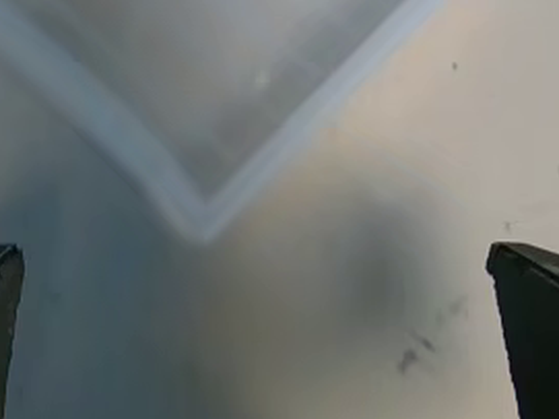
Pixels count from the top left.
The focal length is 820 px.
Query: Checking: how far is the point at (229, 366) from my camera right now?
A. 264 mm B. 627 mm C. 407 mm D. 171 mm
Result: D.
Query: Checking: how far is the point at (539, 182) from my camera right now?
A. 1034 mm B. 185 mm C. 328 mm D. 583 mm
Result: B.
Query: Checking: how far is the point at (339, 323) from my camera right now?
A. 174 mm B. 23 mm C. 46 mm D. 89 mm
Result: A.
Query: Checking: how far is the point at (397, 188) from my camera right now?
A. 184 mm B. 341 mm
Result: A.
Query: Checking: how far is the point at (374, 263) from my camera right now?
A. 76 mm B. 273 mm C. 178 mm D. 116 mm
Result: C.
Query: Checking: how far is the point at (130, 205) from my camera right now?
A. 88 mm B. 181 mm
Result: B.
